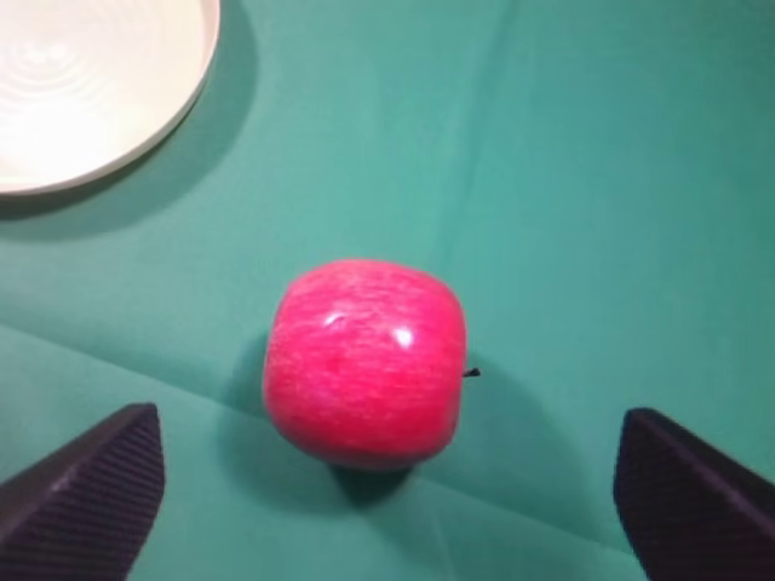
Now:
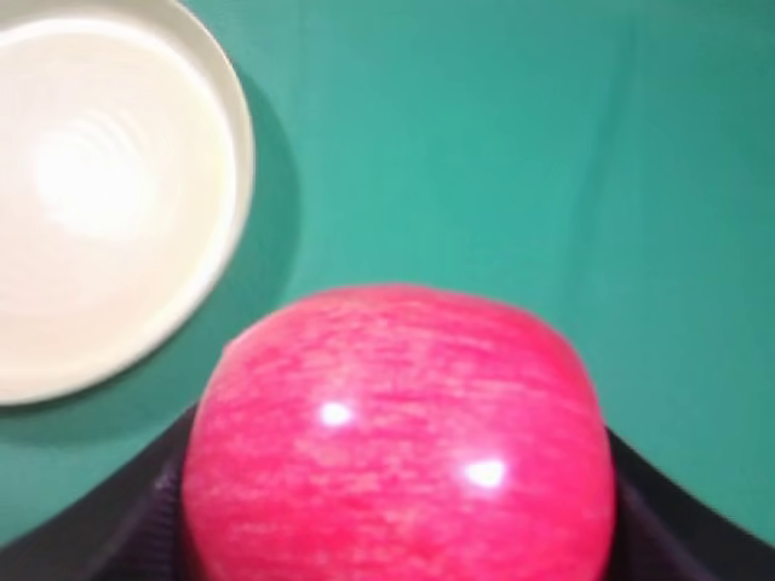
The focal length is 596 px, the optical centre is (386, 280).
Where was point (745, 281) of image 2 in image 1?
[607, 139]
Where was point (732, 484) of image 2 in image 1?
[592, 284]
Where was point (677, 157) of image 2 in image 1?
[559, 48]
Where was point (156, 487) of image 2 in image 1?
on the gripper
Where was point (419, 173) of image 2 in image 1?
[357, 55]
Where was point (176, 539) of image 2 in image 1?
on the gripper
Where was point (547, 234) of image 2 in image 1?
[457, 102]
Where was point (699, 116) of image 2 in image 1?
[576, 19]
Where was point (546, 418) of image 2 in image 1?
moved
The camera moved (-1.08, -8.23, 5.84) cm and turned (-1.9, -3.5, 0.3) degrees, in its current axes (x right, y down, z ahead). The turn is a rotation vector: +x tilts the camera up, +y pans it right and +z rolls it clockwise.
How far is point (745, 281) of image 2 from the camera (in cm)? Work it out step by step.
Same point in image 1: (607, 139)
Lens distortion: small
Without the rotation = (607, 139) rotated by (1.9, 3.5, -0.3) degrees = (651, 113)
Parallax in y = 113 - 281 = -168 px
Pixels from centre = 113 - 280 = -167 px
Depth = (focal length * move down - pixels from centre * move ahead) / parallax = (596 * (-8.23) - (-167) * 5.84) / (-168) = (-4905.08 - (-975.28)) / (-168) = -3929.8 / (-168) = 23.4 cm
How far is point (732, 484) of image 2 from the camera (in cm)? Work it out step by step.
Same point in image 1: (592, 284)
Lens distortion: small
Without the rotation = (592, 284) rotated by (1.9, 3.5, -0.3) degrees = (634, 263)
Parallax in y = 263 - 484 = -221 px
Pixels from centre = 263 - 280 = -17 px
Depth = (focal length * move down - pixels from centre * move ahead) / parallax = (596 * (-8.23) - (-17) * 5.84) / (-221) = (-4905.08 - (-99.28)) / (-221) = -4805.8 / (-221) = 21.7 cm
